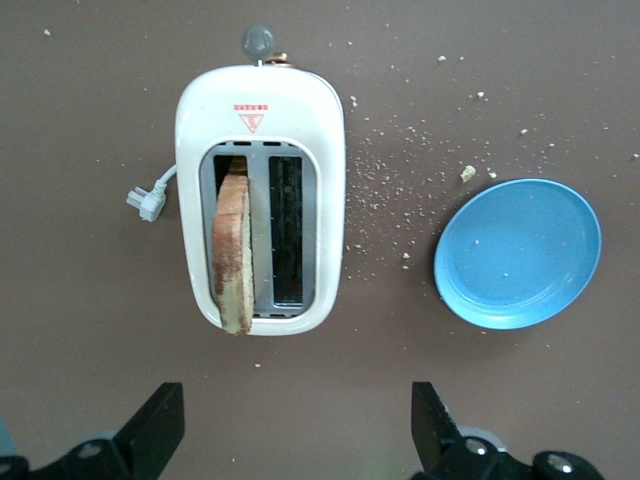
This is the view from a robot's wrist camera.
**Question:** Is the width of the blue plate near <518, 250> above 350 millimeters?
**Answer:** No.

**Question:** How far does the camera sit from the blue plate near <518, 250>? A rough figure will do. Use a full sentence.
**Answer:** Seen from the camera, the blue plate near <518, 250> lies at a depth of 477 millimeters.

